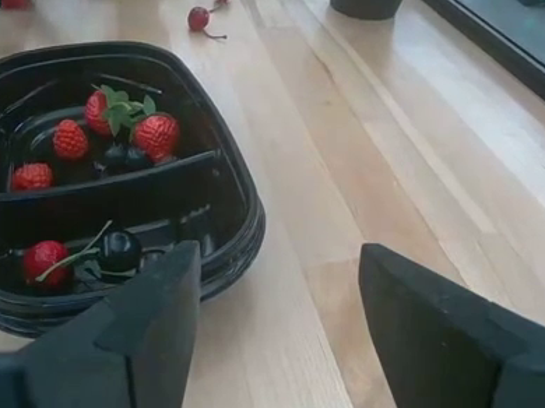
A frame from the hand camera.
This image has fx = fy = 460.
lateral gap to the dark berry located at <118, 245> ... left: 7.2 centimeters
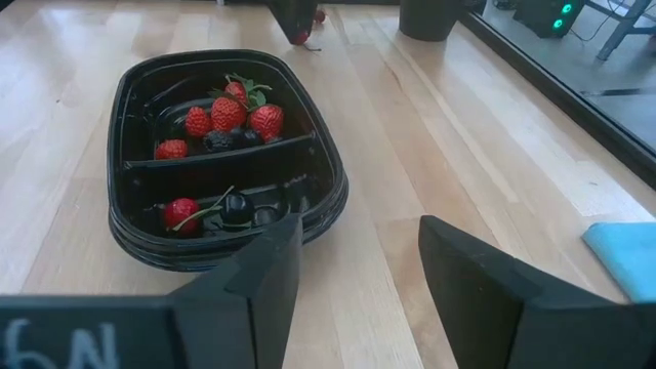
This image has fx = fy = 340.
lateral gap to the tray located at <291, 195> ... left: 4.0 centimeters
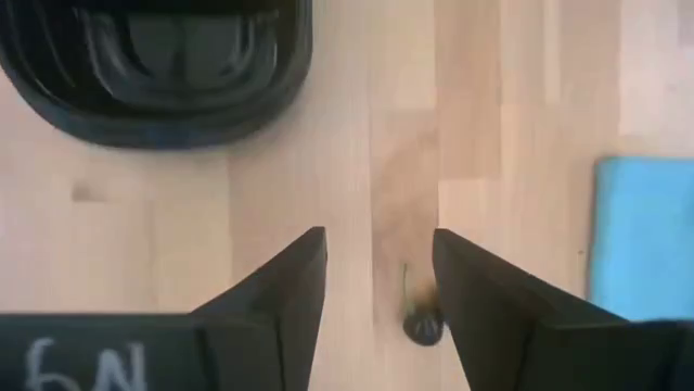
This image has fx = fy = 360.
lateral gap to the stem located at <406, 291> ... right: 3.0 centimeters
